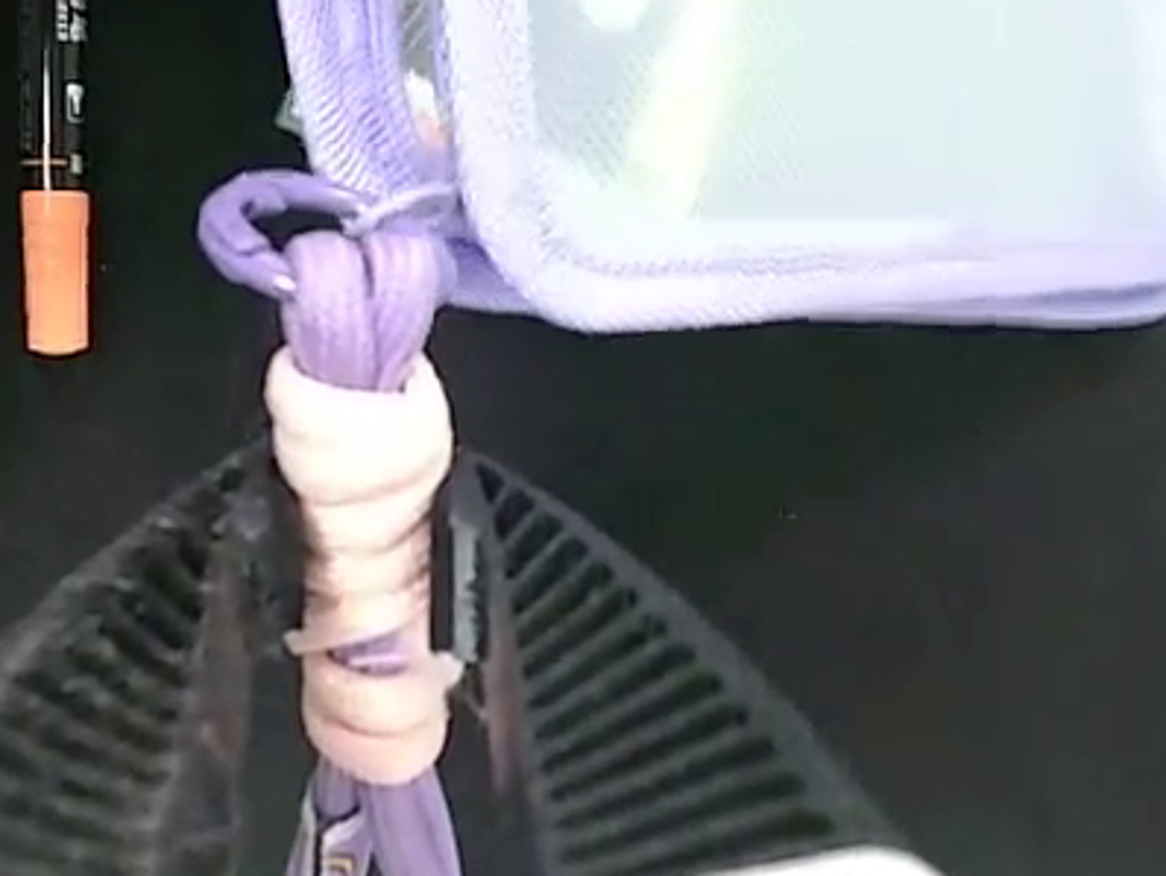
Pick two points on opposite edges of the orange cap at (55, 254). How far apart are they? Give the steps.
Actual size ~ 2.6 cm
Edge pixels: (55, 191), (55, 355)
Size in pixels = 355 - 191 = 164 px
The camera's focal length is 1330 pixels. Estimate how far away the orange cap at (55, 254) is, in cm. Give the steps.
Depth = focal length * actual size / size in pixels = 1330 * 2.6 / 164 = 21.1 cm
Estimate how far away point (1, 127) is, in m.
0.217
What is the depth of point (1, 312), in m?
0.216
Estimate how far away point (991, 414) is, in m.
0.280
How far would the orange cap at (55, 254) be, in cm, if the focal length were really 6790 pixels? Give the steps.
Depth = focal length * actual size / size in pixels = 6790 * 2.6 / 164 = 107.6 cm
